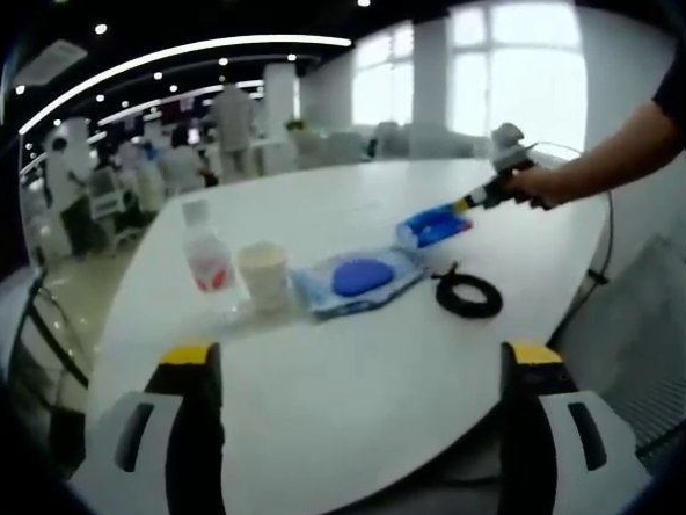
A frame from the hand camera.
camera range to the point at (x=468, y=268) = 41.8 centimeters
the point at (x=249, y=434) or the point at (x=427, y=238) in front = the point at (x=249, y=434)
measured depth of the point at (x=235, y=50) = 332.9 centimeters
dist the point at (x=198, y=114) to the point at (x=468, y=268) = 338.8 centimeters
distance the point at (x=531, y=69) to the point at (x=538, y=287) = 264.9 centimeters
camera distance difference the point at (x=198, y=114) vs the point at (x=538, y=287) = 199.8 centimeters
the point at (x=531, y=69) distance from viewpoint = 133.9 centimeters
